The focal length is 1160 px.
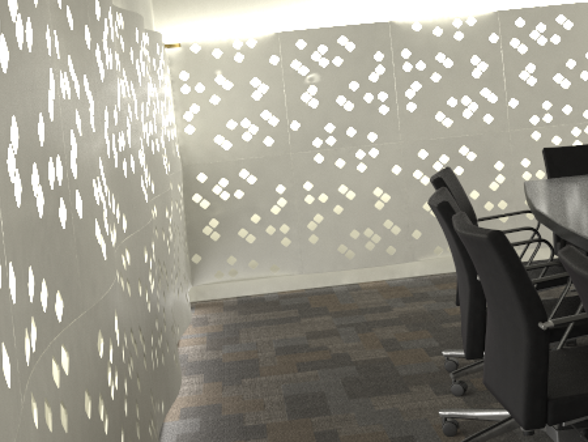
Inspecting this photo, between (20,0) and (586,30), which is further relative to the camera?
(586,30)

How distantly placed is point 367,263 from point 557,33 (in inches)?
63.4

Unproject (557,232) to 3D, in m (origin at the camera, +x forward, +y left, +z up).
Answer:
(3.28, -0.75, -0.03)

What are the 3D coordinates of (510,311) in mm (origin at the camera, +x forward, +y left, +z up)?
(2618, -486, -203)

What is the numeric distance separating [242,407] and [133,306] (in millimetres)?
1241

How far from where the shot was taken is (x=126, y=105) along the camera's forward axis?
3283 millimetres

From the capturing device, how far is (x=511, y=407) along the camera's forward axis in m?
2.67

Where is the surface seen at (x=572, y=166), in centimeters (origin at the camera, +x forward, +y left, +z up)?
(476, -115, 22)

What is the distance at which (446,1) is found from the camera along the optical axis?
20.6 ft

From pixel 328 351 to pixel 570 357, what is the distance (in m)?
2.12

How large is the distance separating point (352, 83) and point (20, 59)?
479cm

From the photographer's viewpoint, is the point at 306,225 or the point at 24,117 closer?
the point at 24,117

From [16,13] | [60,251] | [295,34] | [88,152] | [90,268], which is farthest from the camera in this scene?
[295,34]

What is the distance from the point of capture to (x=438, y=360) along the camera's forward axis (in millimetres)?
4536

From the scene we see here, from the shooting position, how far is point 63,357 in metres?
2.15

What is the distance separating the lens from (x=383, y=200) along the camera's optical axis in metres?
6.39

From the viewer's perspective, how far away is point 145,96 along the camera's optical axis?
4.06m

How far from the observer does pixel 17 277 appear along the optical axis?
1.50 metres

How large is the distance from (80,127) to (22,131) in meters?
0.63

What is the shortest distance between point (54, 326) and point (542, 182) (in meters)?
2.89

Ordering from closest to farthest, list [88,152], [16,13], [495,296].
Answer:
[16,13]
[88,152]
[495,296]

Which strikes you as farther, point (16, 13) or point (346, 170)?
point (346, 170)

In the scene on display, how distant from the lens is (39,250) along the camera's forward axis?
1721 millimetres
